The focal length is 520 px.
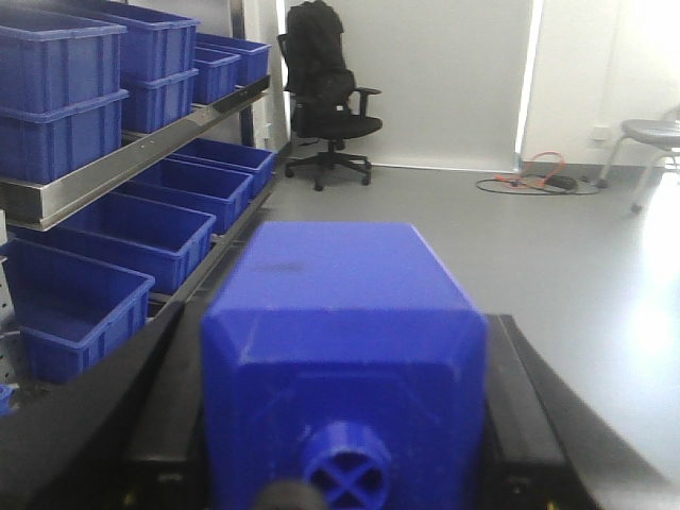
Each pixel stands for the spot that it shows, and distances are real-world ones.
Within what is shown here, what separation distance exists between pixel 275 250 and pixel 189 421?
39 millimetres

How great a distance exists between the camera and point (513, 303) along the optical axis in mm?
2000

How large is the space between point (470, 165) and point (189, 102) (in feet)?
7.267

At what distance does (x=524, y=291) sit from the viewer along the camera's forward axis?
2075 millimetres

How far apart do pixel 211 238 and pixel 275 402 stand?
2.042 metres

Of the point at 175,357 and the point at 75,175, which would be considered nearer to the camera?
the point at 175,357

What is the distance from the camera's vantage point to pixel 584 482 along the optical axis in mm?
66

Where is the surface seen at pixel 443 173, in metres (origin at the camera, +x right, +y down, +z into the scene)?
(0.789, -0.378, 3.520)

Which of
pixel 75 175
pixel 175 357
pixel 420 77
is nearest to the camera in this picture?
pixel 175 357

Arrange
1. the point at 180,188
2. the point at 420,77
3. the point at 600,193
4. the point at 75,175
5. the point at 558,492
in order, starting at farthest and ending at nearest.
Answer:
the point at 420,77
the point at 600,193
the point at 180,188
the point at 75,175
the point at 558,492

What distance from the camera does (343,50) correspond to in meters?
3.423

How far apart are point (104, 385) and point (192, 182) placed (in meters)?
2.396

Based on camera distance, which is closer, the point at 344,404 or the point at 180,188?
the point at 344,404

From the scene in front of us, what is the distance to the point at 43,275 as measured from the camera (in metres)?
1.565

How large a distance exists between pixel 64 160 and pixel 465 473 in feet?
4.171

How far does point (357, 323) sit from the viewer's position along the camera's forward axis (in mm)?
79

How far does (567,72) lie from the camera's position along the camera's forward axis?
3.152m

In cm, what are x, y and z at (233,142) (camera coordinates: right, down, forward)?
(-50.1, -47.1, 283.5)

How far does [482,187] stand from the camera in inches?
127.58

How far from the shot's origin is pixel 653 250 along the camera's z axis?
2387 millimetres

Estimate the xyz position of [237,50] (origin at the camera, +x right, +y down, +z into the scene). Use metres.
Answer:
(-0.409, -0.830, 2.434)

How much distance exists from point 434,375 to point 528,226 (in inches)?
109.49

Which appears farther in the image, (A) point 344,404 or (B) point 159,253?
(B) point 159,253
